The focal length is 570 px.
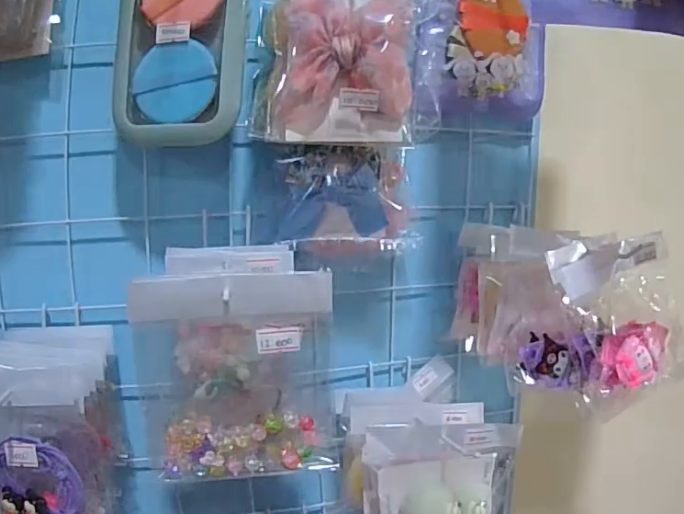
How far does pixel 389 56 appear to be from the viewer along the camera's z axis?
29.6 cm

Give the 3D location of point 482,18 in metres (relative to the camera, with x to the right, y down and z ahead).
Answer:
(0.099, -0.179, 0.385)

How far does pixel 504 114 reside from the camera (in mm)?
418

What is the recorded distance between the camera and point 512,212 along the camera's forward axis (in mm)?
443

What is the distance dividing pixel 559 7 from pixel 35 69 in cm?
33.1

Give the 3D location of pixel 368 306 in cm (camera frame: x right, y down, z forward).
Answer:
(2.0, 3.6, 42.1)

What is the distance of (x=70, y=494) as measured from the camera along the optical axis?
25.6cm

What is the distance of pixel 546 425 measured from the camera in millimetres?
490

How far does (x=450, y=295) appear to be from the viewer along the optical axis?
43.8 centimetres

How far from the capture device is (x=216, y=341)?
0.348 m

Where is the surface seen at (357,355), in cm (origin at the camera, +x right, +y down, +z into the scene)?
(1.1, 7.4, 42.2)

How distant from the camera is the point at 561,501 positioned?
1.679 feet

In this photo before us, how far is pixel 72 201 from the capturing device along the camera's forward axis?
0.359 m
